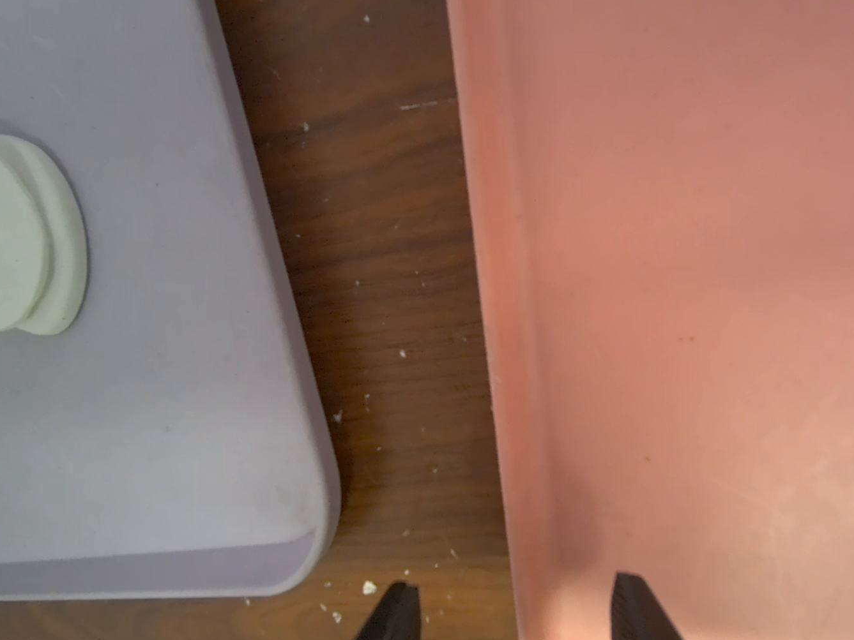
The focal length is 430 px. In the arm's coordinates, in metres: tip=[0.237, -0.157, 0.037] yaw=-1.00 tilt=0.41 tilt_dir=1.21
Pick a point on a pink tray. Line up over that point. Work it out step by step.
Pink tray: pixel (784, 135)
Spot straight below the gripper: (508, 526)
Gap right in the image ≈ 0.056 m
Gap up in the image ≈ 0.086 m
Image right, in the arm's axes = (cos(yaw), sin(yaw)) = (cos(-1.00), sin(-1.00)) = (0.540, -0.841)
Image up, in the arm's axes = (-sin(yaw), cos(yaw)) = (0.841, 0.540)
Move = gap right × image right + gap up × image up = 0.056 × (0.540, -0.841) + 0.086 × (0.841, 0.540) = (0.103, -0.001) m
Target = tip + move = (0.237, -0.157) + (0.103, -0.001) = (0.340, -0.158) m
Length of the move = √(0.103² + (-0.001)²) = 0.103 m
Lined up before moving (within 0.02 m)? 0.103 ≥ 0.02, so no
